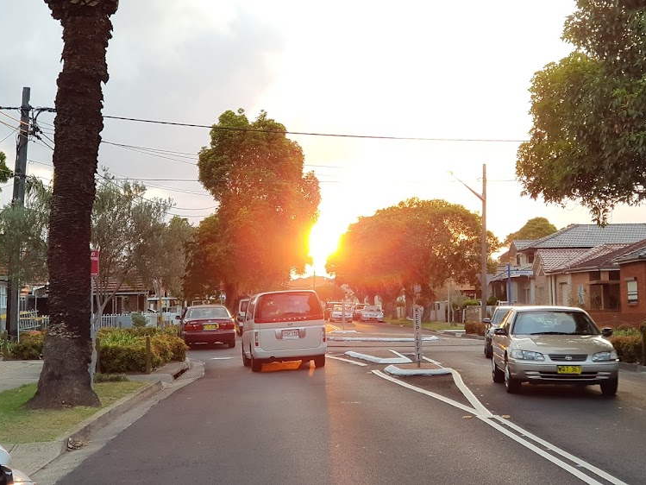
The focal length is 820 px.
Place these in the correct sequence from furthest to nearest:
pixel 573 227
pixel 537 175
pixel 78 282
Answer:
pixel 573 227 > pixel 537 175 > pixel 78 282

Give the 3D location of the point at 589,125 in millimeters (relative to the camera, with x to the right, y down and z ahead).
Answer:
(5182, -2273, 15860)

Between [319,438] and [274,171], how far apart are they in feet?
132

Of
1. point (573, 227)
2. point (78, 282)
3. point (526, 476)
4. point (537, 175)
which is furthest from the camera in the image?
point (573, 227)

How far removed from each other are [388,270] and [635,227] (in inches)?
791

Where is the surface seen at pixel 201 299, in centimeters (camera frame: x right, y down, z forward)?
(-890, 414, 6089)

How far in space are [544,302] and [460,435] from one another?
4684 centimetres

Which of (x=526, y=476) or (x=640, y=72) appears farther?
(x=640, y=72)

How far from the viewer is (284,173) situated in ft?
163

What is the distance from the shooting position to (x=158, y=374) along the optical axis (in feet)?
63.4

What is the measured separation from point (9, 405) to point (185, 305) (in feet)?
178

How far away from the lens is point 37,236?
3245cm

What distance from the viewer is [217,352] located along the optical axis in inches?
1168

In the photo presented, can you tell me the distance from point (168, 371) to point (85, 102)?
894cm

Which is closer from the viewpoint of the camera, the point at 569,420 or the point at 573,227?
the point at 569,420

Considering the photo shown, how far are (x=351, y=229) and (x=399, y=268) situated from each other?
23.7 feet

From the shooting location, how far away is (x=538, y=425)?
1053 cm

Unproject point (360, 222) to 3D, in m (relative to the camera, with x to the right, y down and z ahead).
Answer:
(3.28, -1.79, 72.74)

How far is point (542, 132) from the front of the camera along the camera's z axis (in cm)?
2322

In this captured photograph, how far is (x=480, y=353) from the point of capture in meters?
27.0

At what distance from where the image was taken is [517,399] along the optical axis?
13.5 m

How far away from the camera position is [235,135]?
163ft

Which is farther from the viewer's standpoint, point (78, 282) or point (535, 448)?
point (78, 282)
